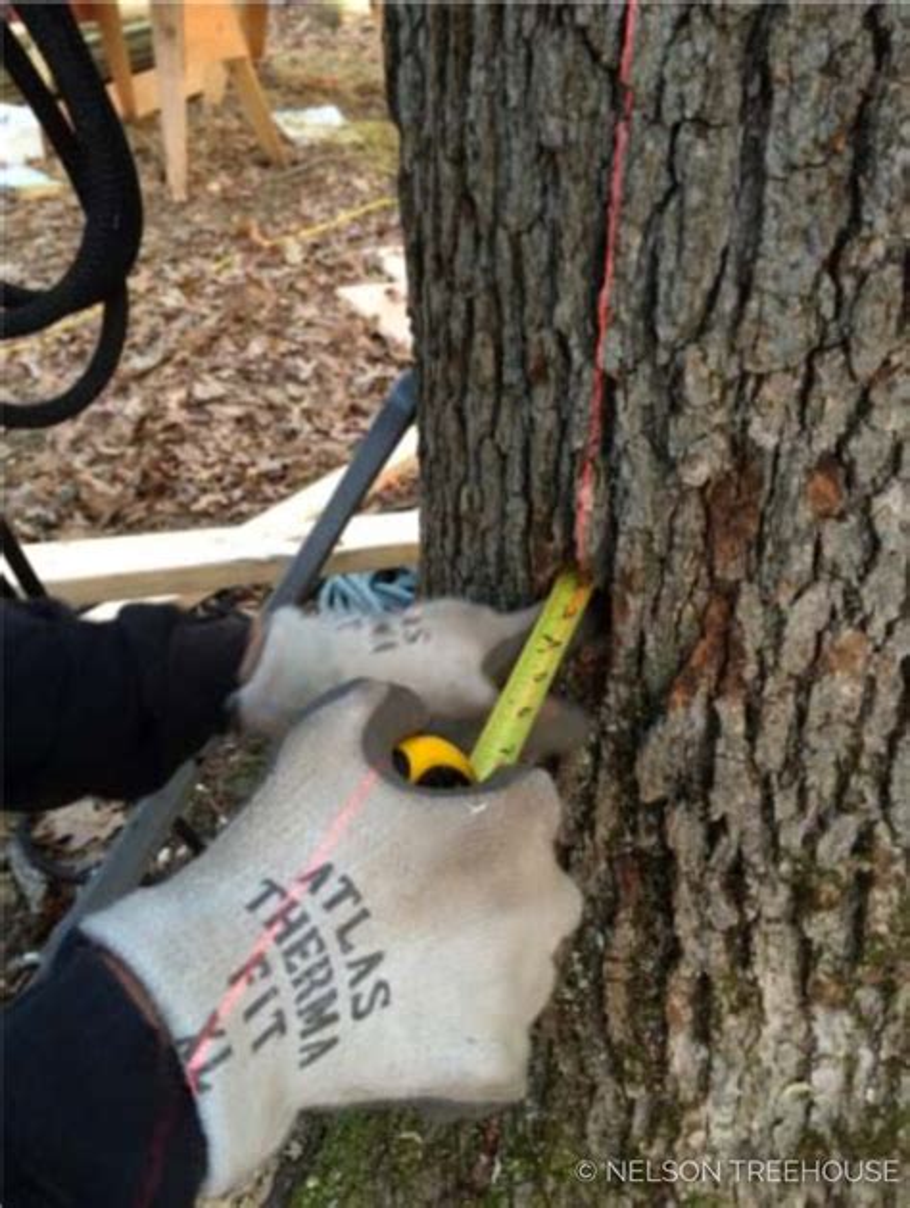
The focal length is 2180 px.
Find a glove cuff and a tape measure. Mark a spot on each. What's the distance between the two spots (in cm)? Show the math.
Glove cuff: at (198, 1032), depth ≈ 71.2 cm
Tape measure: at (511, 700), depth ≈ 77.8 cm
Gap across the image ≈ 14.8 cm
Depth gap = 77.8 − 71.2 = 6.6 cm
Distance = √(gap across the image² + depth gap²) = √(14.8² + 6.6²) = 16.2 cm
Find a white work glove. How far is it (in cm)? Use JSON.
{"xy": [352, 938], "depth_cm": 73.0}
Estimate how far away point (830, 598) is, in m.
0.745
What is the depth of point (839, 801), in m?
0.789
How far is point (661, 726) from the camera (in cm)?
79.0
